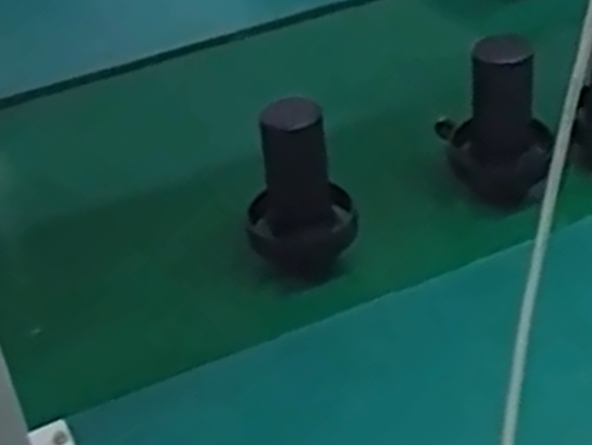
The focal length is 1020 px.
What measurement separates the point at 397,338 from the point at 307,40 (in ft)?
1.86

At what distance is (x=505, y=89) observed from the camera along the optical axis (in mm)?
945

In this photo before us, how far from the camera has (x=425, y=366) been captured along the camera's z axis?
82.1cm

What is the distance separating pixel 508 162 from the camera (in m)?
0.99

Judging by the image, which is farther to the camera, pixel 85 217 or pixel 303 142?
pixel 85 217

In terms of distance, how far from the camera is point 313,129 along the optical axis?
2.768ft

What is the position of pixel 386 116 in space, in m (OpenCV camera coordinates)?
(0.099, -0.117, 1.121)

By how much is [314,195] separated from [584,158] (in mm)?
300

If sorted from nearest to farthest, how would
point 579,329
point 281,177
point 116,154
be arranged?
point 579,329, point 281,177, point 116,154

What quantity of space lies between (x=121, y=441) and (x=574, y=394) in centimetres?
34.9

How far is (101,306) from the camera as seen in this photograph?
3.438ft

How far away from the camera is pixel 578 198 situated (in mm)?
1047

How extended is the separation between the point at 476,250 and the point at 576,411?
0.717ft

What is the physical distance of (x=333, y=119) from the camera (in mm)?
1090

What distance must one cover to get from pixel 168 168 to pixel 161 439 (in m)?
0.67

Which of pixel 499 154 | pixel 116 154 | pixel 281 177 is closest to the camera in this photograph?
pixel 281 177

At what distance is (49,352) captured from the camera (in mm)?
1019

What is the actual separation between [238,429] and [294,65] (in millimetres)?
620

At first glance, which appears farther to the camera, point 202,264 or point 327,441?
point 202,264

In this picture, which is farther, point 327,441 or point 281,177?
point 281,177

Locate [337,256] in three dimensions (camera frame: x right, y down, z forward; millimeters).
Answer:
(37, 30, 935)

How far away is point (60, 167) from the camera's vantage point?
1.35m

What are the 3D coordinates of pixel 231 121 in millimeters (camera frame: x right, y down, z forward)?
(-90, -141, 1412)
